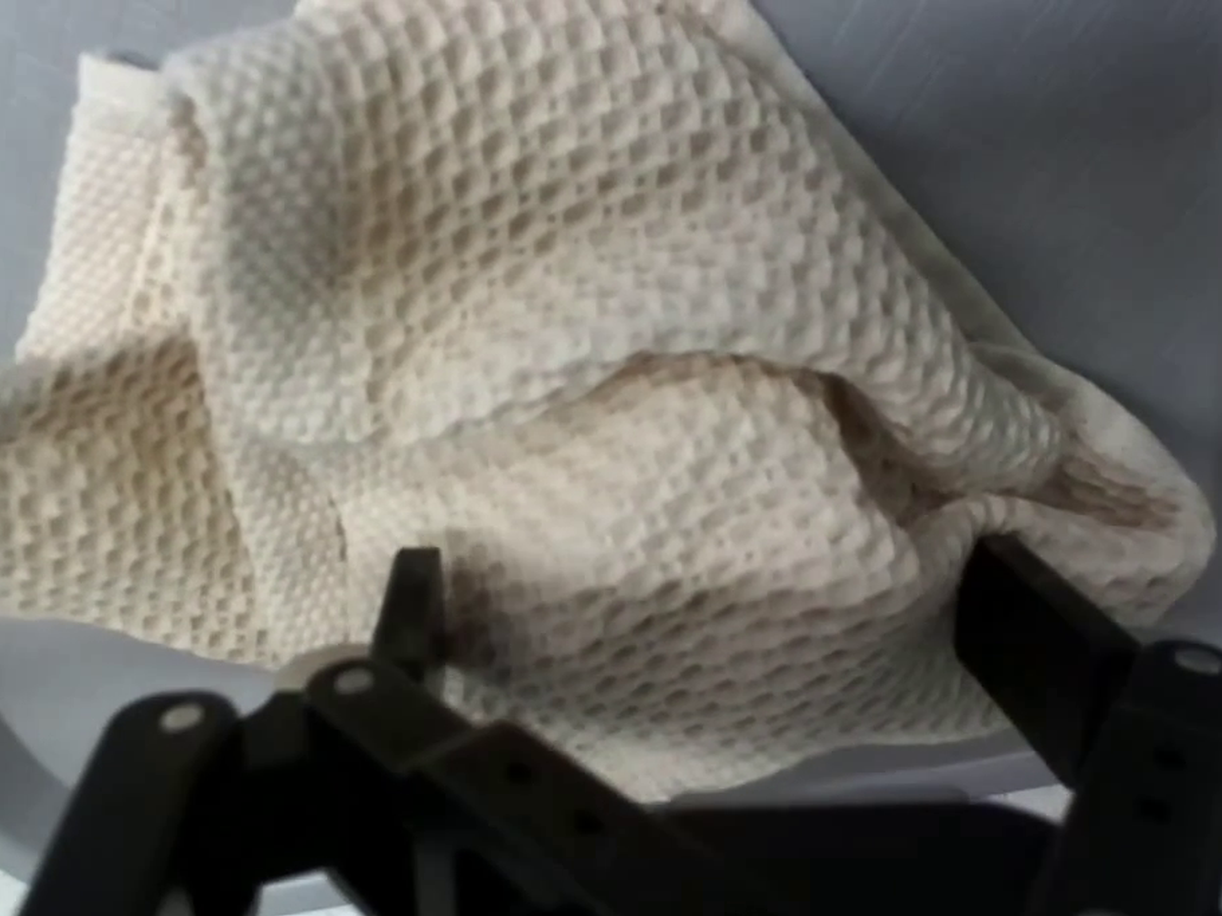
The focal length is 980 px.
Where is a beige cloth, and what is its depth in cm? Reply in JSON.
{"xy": [616, 335], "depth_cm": 13.5}
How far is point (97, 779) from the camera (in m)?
0.097
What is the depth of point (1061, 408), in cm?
16.4
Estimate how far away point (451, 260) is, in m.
0.140
